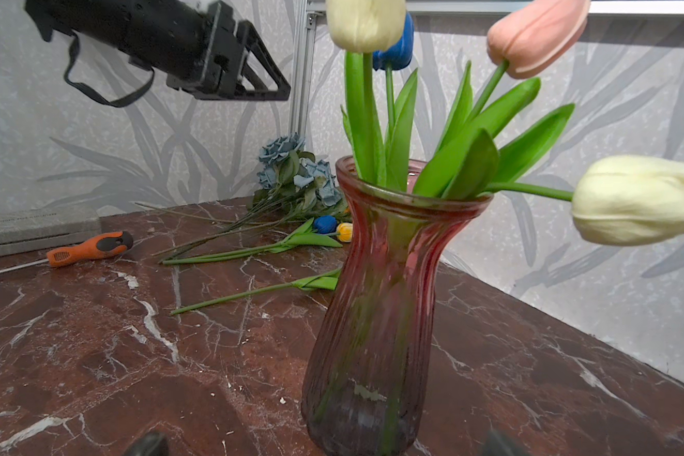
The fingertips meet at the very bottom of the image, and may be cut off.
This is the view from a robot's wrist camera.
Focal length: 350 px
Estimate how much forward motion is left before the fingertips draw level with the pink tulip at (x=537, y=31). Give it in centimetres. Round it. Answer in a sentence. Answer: In the gripper's forward direction, the gap from the tips to the pink tulip at (x=537, y=31) measures 14 cm.
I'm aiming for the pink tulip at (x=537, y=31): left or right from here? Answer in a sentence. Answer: The side of the gripper that the pink tulip at (x=537, y=31) is on is the right.
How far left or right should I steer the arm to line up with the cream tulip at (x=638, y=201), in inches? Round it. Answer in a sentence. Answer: I need to move sideways to line up with the cream tulip at (x=638, y=201), and the move is 5 in to the right.
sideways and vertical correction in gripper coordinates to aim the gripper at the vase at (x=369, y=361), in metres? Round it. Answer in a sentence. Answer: The alignment correction needed for the vase at (x=369, y=361) in the gripper's frame is 0.04 m to the right and 0.09 m down.
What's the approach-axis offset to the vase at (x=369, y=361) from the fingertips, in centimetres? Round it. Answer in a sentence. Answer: Ignoring sideways offset, the vase at (x=369, y=361) is ahead of the fingertips along the gripper's pointing direction by 12 cm.
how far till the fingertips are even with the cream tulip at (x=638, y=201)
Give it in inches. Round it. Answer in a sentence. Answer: The fingertips would draw even with the cream tulip at (x=638, y=201) after a forward move of 3 in.
